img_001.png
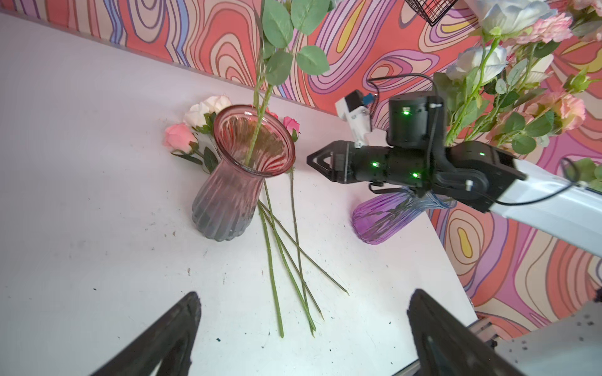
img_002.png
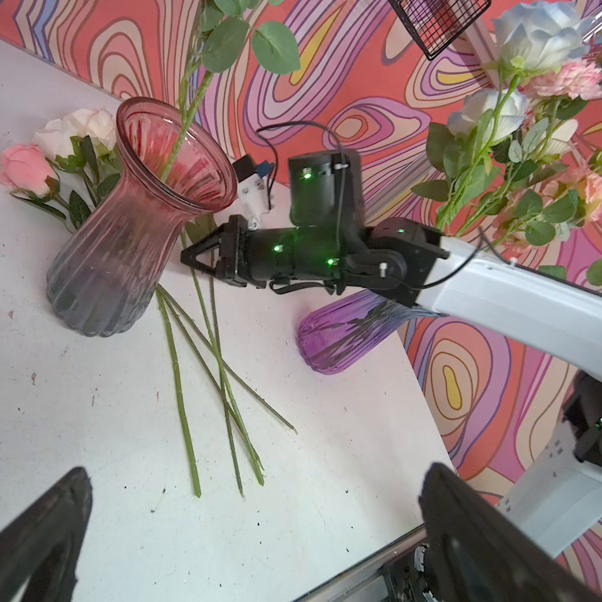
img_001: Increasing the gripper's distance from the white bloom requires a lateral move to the left.
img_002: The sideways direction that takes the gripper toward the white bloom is right.
